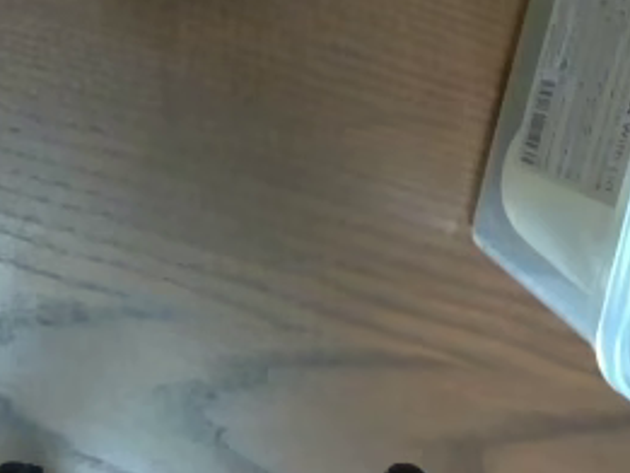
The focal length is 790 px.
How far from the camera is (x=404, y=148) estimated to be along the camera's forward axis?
0.279 meters

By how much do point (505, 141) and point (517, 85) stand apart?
0.062 feet

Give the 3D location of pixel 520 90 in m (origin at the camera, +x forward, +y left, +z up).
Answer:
(0.276, -0.067, 0.049)

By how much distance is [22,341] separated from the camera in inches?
10.19

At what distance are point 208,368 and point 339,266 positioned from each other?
0.059 metres

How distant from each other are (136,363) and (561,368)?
0.166 m

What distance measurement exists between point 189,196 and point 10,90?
6.7 cm

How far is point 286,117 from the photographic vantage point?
10.38 inches

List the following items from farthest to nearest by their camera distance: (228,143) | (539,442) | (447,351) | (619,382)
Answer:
(539,442)
(447,351)
(228,143)
(619,382)

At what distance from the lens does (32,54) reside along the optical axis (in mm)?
234

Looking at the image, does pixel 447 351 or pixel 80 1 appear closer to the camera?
pixel 80 1

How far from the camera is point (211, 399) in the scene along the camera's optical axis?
286 mm

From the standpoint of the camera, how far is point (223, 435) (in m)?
0.291

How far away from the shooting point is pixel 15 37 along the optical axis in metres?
0.231

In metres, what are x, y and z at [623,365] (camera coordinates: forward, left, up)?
(0.202, -0.073, -0.031)

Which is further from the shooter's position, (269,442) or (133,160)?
(269,442)

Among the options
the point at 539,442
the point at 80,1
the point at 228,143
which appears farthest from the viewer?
the point at 539,442

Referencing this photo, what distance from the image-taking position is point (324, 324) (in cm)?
29.0

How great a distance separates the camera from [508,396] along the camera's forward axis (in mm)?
321

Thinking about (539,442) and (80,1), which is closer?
(80,1)

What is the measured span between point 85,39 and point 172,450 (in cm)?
15.0

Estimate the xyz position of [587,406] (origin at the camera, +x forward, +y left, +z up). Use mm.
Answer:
(334, -107, -68)

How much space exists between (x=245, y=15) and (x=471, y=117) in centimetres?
8.8
